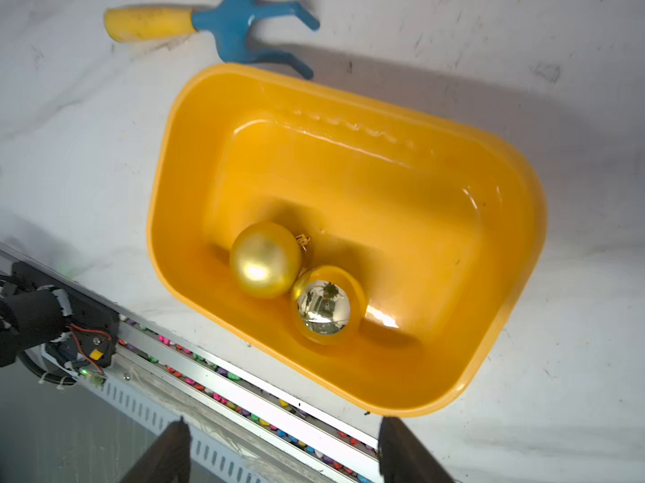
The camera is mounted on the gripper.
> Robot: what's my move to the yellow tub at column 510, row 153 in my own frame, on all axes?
11.6 centimeters right, 6.6 centimeters up, 10.1 centimeters forward
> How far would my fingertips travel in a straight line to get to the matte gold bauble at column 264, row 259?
Approximately 15.4 centimeters
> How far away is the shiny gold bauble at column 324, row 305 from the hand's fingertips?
Approximately 13.9 centimeters
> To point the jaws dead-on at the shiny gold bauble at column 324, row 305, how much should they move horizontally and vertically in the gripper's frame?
3.0 centimeters right, 4.0 centimeters down
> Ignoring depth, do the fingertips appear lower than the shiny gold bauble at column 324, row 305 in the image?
Yes
